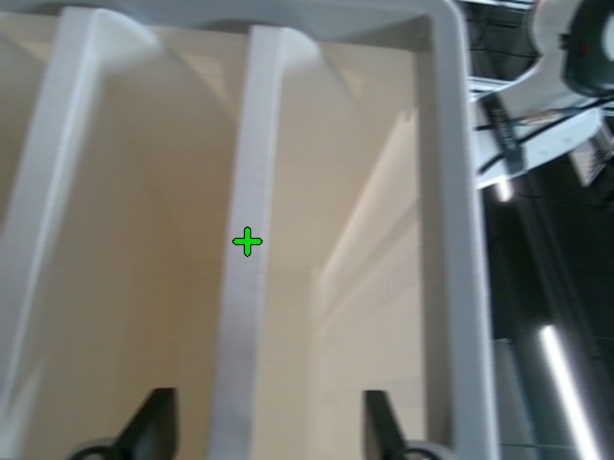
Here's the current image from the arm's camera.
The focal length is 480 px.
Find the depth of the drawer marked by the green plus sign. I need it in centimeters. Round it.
roughly 15 centimeters
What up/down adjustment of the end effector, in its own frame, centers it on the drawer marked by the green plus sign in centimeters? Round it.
6 centimeters up
